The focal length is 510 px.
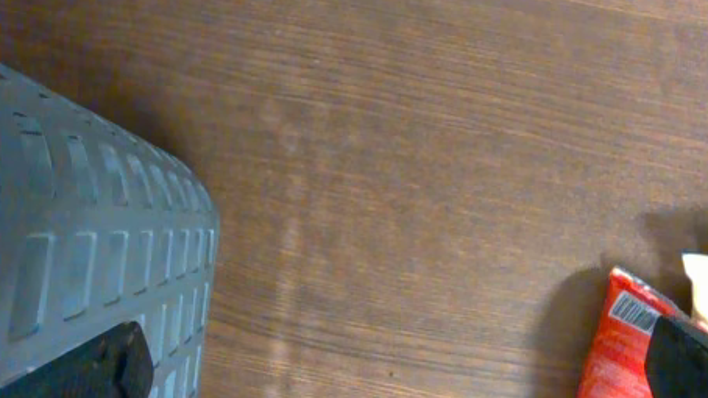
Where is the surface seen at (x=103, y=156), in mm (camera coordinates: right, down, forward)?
(-91, -16, 194)

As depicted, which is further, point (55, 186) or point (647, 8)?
point (647, 8)

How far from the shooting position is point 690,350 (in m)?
0.08

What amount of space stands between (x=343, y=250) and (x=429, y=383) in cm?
10.5

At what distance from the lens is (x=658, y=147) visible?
330mm

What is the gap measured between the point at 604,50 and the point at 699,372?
12.48 inches

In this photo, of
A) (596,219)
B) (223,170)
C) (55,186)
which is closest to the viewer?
(55,186)

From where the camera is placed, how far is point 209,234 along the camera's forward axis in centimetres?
33.9

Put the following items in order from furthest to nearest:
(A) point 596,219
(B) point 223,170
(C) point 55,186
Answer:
(B) point 223,170, (A) point 596,219, (C) point 55,186

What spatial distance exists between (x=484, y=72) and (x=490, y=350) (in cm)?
19.1

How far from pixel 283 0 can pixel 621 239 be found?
0.29m

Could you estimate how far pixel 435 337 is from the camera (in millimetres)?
343

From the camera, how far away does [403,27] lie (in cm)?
35.4

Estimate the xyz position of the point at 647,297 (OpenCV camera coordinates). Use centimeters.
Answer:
(18.8, 6.3, 31.0)

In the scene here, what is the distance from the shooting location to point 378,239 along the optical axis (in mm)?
350

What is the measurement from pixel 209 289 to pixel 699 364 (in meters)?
0.32

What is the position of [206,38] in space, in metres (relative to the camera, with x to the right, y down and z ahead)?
(-0.106, -0.116, 0.370)

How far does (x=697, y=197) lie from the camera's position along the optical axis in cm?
32.5

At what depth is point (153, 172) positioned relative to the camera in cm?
24.6

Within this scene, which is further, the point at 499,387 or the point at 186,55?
the point at 186,55

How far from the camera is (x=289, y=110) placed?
36.1 cm

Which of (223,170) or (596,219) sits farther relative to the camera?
(223,170)

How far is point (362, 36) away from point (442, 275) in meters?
0.18
